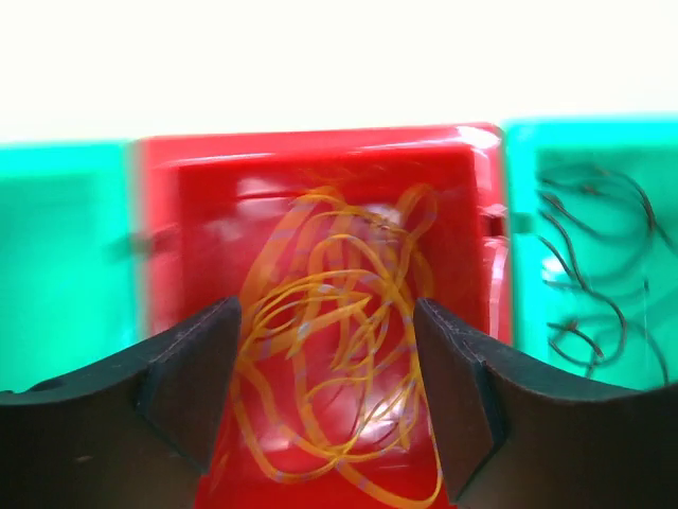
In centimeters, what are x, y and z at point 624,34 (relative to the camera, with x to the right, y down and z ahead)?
(14.9, -11.9, 21.7)

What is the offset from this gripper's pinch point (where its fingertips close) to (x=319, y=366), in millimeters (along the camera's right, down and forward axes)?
(-5, 34, 47)

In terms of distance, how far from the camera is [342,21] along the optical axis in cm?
20.9

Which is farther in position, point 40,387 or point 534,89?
point 534,89

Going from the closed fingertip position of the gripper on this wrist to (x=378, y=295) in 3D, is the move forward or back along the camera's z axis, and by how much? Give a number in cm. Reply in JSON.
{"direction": "forward", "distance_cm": 4.6}

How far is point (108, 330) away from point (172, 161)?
4.41 inches

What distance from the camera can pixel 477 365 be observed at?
0.085m

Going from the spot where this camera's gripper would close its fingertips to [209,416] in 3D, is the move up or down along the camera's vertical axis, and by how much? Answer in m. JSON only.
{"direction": "down", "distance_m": 0.028}

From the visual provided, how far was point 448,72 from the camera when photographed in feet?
0.696

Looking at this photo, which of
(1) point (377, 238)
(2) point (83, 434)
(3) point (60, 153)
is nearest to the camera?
(2) point (83, 434)

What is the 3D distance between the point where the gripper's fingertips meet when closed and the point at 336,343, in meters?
0.052

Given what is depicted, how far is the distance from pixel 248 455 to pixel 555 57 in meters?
0.254

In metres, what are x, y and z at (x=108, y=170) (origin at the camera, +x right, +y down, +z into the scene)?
(-0.075, -0.029, 0.132)

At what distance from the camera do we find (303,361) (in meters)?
0.196

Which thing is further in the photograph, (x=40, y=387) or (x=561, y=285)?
(x=561, y=285)

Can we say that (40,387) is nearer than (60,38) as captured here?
Yes

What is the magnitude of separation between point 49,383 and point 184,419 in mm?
31

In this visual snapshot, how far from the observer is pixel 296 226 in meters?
0.190

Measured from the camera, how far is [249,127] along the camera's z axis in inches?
8.15

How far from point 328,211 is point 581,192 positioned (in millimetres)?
134

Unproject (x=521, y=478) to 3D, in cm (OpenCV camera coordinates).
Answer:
(2.9, 3.5, 6.6)

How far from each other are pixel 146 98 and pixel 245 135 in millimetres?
104

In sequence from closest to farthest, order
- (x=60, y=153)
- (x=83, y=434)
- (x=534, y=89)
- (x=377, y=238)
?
(x=83, y=434)
(x=60, y=153)
(x=377, y=238)
(x=534, y=89)

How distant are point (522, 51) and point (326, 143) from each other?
0.144 m

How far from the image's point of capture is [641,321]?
21.9 cm

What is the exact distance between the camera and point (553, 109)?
216 millimetres

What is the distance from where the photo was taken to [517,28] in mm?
214
